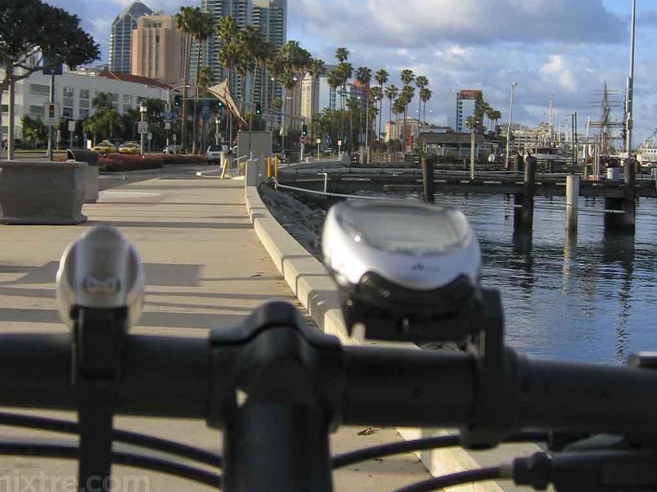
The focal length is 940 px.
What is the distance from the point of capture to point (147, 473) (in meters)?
4.55

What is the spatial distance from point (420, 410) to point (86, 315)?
44 cm

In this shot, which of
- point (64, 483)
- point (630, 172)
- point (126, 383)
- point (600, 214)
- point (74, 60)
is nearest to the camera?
point (126, 383)

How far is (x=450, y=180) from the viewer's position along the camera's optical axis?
4806 centimetres

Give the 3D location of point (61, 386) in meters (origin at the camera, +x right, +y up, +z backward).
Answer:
(-0.34, -0.18, -1.21)

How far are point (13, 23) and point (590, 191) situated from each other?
28.7 meters

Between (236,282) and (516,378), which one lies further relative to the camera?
(236,282)

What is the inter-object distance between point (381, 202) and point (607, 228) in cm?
4605

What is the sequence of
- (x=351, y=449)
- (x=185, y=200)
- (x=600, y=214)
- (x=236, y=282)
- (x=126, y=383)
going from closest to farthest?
1. (x=126, y=383)
2. (x=351, y=449)
3. (x=236, y=282)
4. (x=185, y=200)
5. (x=600, y=214)

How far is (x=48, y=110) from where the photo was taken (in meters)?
38.2

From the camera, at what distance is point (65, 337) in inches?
47.8

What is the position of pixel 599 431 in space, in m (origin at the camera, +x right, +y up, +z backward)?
(0.37, -0.26, -1.30)

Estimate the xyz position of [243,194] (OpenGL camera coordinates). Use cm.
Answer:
(-281, 170, -3111)

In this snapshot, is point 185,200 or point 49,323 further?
point 185,200

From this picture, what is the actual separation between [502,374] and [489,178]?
53261 millimetres

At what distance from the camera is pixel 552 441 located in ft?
4.75

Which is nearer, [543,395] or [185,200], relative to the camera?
[543,395]

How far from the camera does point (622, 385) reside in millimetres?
1287

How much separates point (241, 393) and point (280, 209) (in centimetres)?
3062

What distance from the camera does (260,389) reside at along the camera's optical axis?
1.13 meters

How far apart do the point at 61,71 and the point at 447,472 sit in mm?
35497

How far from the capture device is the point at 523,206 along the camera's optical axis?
4385 cm

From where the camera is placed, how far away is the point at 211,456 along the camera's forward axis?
1.37 m
